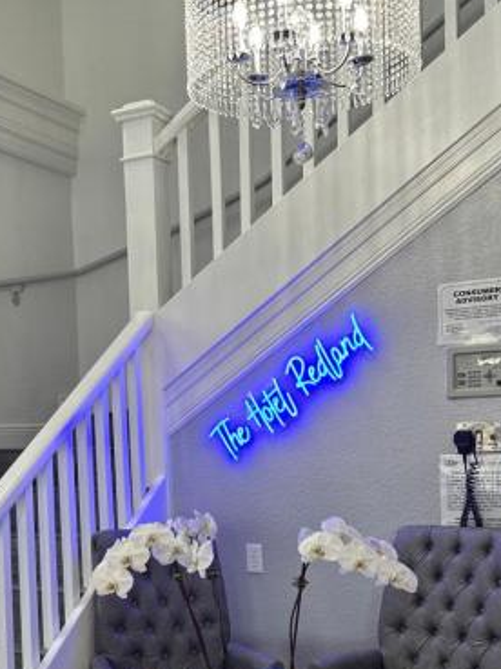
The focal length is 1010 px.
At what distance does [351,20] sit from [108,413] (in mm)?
1717

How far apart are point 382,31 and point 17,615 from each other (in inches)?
104

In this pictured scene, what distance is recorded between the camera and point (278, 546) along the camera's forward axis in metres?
4.05

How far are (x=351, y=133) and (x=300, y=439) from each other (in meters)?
1.20

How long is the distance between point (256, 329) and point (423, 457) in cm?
83

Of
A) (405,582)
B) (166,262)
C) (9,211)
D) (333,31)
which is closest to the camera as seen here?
(405,582)

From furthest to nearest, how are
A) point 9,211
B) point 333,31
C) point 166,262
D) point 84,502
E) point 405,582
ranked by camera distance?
point 9,211, point 166,262, point 84,502, point 333,31, point 405,582

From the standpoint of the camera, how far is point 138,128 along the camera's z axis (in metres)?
4.43

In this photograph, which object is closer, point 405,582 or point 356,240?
point 405,582

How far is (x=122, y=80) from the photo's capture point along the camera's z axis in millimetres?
6108

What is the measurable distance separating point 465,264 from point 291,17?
4.07ft

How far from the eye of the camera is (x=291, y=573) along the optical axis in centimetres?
403

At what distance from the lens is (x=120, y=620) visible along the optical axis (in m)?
3.62

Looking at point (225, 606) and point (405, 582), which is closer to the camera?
point (405, 582)

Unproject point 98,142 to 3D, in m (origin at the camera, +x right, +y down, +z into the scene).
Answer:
(-0.92, -1.14, 6.16)

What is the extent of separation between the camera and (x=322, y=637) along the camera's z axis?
12.9ft

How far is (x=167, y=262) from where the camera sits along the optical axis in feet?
14.6

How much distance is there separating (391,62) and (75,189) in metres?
3.34

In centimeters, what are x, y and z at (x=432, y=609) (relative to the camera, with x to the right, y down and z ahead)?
(65, 98, 357)

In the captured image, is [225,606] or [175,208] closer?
[225,606]

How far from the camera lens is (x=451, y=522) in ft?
12.3

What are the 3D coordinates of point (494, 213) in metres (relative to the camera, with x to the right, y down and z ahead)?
(0.86, -0.42, 3.76)

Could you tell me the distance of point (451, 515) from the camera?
3757mm
